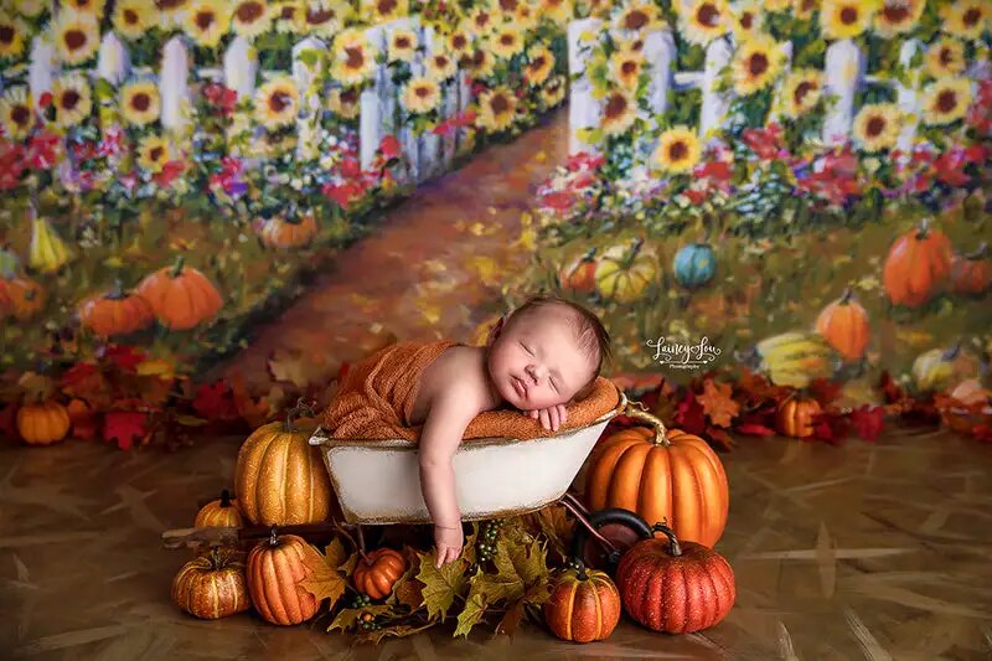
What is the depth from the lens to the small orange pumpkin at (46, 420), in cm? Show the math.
Edge pixels: (15, 422), (70, 422)
Physical span across the view: about 19.2 cm
Span in pixels = 70 - 15 = 55 px
Focal length: about 950 px
Distance from the camera = focal length * physical span / span in pixels = 950 * 19.2 / 55 = 331.6 cm
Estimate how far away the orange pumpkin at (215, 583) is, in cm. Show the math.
Edge pixels: (171, 585), (246, 585)
Physical span across the view: about 16.5 cm
Span in pixels = 246 - 171 = 75 px
Distance from the camera = focal length * physical span / span in pixels = 950 * 16.5 / 75 = 209.0 cm
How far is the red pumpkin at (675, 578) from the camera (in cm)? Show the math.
Edge pixels: (616, 578), (734, 578)
Physical span across the view: about 25.1 cm
Span in pixels = 734 - 616 = 118 px
Distance from the camera = focal length * physical span / span in pixels = 950 * 25.1 / 118 = 202.1 cm
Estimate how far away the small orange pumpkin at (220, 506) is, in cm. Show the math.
Edge pixels: (194, 520), (242, 519)
Physical span across the view: about 11.5 cm
Span in pixels = sqrt((242 - 194)^2 + (520 - 519)^2) = 48 px
Distance from the camera = focal length * physical span / span in pixels = 950 * 11.5 / 48 = 227.6 cm
